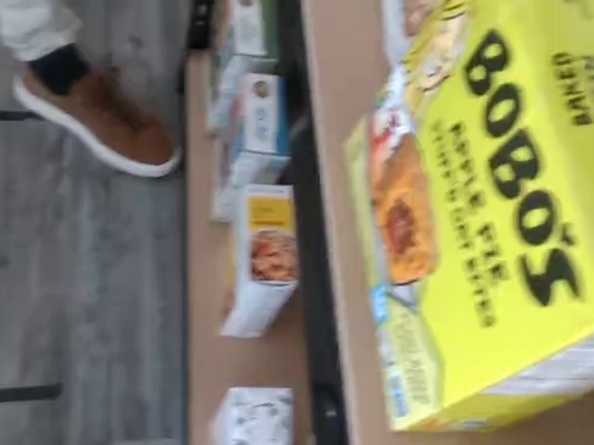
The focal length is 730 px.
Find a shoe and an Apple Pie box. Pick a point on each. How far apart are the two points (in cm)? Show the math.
Shoe: pixel (128, 138), depth ~ 117.2 cm
Apple Pie box: pixel (486, 177), depth ~ 26.2 cm
Gap in the image plane ~ 28.5 cm
Depth gap = 117.2 - 26.2 = 91.0 cm
Distance = sqrt(gap in the image plane**2 + depth gap**2) = sqrt(28.5**2 + 91.0**2) = 95.4 cm
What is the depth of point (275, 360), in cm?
100.4
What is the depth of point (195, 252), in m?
1.072
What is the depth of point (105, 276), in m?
1.111
